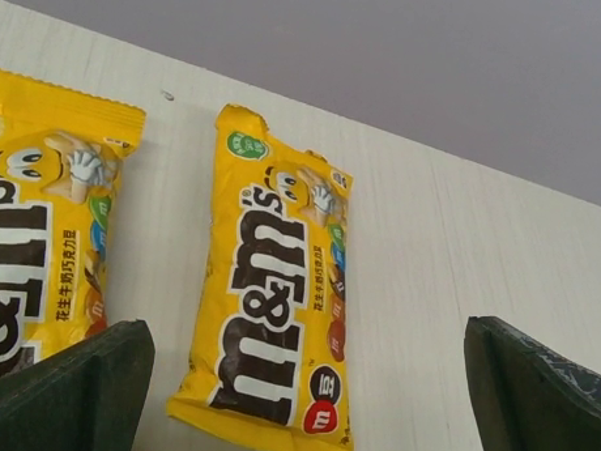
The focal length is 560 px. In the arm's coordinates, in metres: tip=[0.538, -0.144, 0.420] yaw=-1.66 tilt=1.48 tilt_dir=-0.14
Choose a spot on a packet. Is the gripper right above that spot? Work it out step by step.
Packet: pixel (263, 394)
Spot straight below the gripper: (271, 364)
Offset right in the picture: about -0.001 m
Offset up in the picture: about -0.008 m
Picture right, in the arm's axes = (cos(yaw), sin(yaw)) = (cos(-1.66), sin(-1.66)) = (-0.089, -0.996)
Picture up, in the arm's axes = (-sin(yaw), cos(yaw)) = (0.996, -0.089)
Move = offset right * picture right + offset up * picture up = -0.001 * (-0.089, -0.996) + (-0.008) * (0.996, -0.089) = (-0.008, 0.002) m
Goal = tip + move = (0.538, -0.144) + (-0.008, 0.002) = (0.530, -0.142) m
Length of the move = sqrt((-0.008)^2 + 0.002^2) = 0.008 m
Lined up (within 0.02 m)? 0.008 < 0.02, so yes
